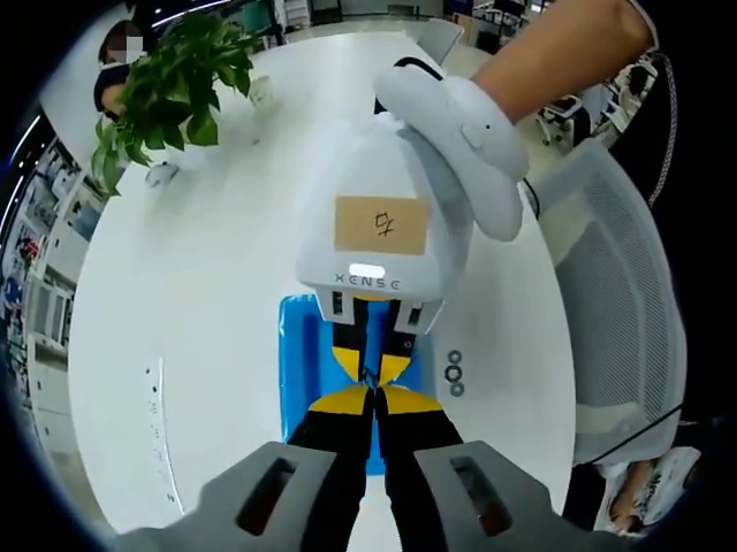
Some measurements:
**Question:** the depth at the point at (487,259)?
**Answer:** 286 millimetres

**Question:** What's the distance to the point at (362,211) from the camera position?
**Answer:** 64 millimetres

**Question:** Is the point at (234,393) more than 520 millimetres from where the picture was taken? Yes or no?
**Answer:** No

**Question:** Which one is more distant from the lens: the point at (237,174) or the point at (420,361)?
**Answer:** The point at (237,174)

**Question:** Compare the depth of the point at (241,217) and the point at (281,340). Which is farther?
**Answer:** The point at (241,217)

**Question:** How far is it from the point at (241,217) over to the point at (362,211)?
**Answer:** 337 millimetres

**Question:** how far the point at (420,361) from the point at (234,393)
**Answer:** 222 millimetres

